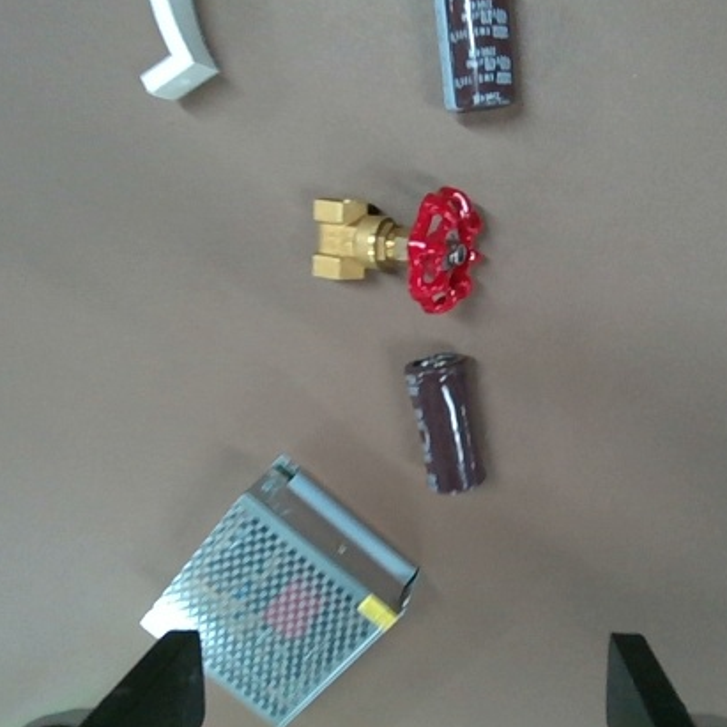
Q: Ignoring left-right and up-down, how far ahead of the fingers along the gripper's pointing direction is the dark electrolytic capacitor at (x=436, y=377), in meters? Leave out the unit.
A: 0.152
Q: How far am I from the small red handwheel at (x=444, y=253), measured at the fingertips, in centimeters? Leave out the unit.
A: 16.8
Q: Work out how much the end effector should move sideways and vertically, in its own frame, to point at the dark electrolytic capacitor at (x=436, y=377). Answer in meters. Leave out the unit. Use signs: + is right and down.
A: [0.005, -0.064]
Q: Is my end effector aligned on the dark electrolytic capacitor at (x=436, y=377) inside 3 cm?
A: Nope
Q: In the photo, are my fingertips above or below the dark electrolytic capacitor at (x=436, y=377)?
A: Below
